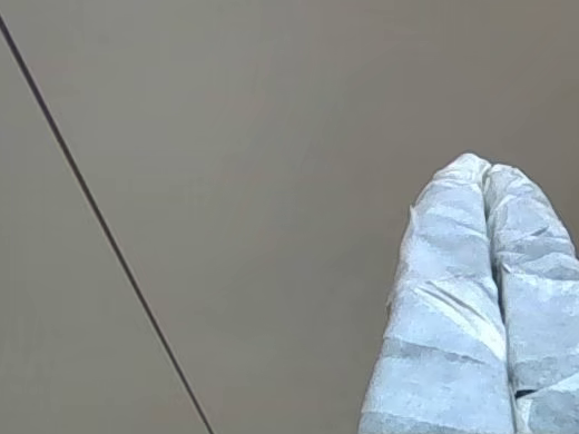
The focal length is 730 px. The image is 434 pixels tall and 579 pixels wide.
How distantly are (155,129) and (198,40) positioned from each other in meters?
0.091

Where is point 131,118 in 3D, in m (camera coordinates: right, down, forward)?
(-0.117, -0.075, 0.581)

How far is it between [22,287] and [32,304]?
2.7 centimetres

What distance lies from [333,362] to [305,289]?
15.6cm

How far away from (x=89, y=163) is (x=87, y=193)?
36mm

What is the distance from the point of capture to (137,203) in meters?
0.652

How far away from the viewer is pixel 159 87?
0.559 metres

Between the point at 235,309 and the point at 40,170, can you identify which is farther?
the point at 235,309

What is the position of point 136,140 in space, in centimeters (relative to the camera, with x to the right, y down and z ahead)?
(-11.8, -6.0, 59.9)

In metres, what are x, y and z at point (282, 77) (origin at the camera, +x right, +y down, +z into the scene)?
(-0.006, -0.105, 0.555)

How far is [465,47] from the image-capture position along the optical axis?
54.0cm

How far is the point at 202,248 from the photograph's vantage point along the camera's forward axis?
705 mm

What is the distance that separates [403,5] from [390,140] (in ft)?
0.423

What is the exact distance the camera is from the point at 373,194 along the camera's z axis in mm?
659

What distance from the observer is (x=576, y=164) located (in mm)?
641

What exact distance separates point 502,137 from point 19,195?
39.9cm

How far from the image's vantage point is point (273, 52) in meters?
0.539

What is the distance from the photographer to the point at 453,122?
598mm

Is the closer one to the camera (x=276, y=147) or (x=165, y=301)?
(x=276, y=147)

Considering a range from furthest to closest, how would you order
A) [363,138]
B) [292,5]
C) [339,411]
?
[339,411] > [363,138] > [292,5]

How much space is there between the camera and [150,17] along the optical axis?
0.515 meters

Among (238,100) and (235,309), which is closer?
(238,100)

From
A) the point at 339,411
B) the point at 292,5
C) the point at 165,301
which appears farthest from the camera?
the point at 339,411
